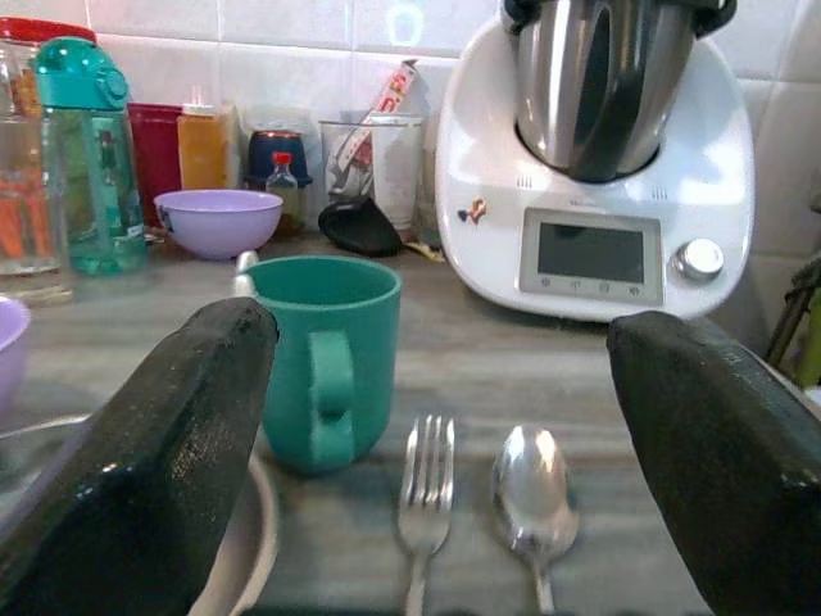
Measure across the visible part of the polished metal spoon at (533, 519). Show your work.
True span ≈ 3.4 cm
Opposite edges: (499, 527), (573, 511)
Span in the image = sqrt((573 - 499)^2 + (527 - 511)^2) = 76 px
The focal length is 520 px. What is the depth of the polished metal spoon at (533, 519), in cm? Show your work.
Depth = focal length * true span / span in the image = 520 * 3.4 / 76 = 23.3 cm
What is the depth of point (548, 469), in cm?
23.5
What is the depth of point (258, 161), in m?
0.662
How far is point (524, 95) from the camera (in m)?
0.526
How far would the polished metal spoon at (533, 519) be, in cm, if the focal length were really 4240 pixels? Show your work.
Depth = focal length * true span / span in the image = 4240 * 3.4 / 76 = 189.7 cm
